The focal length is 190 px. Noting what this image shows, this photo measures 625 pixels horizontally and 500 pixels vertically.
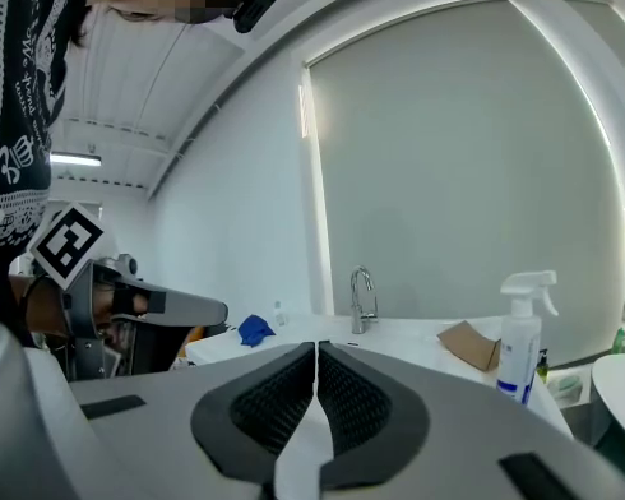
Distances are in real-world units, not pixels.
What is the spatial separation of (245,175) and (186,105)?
1505 millimetres

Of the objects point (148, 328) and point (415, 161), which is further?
point (415, 161)

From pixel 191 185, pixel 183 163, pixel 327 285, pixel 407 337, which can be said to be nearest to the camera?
pixel 407 337

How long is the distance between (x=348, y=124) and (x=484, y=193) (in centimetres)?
80.9

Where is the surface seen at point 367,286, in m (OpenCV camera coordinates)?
(0.176, 0.116, 0.587)

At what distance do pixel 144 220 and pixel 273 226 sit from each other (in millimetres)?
3816

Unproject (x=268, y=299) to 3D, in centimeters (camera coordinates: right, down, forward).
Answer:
(-26.3, 29.4, 111.2)

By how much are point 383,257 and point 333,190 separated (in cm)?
46.5

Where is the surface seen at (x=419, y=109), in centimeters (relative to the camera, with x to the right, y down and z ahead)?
(54.1, -72.1, 76.2)

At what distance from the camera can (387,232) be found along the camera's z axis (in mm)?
879

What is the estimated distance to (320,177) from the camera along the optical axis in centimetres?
109.9

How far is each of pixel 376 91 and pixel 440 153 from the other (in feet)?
1.81

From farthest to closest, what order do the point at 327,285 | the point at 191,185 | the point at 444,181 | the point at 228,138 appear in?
the point at 191,185, the point at 228,138, the point at 327,285, the point at 444,181

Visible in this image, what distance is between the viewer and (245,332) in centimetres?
74.2

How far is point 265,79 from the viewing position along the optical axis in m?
1.22

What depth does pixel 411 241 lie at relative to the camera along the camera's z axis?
0.82m

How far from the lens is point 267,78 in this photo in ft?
3.96

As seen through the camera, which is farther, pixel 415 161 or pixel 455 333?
pixel 415 161

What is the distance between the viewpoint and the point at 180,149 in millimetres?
2195

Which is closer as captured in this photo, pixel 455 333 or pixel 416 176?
pixel 455 333

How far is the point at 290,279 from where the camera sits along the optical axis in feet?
3.29

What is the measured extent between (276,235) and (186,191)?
1706mm

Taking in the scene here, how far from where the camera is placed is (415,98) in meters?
0.77
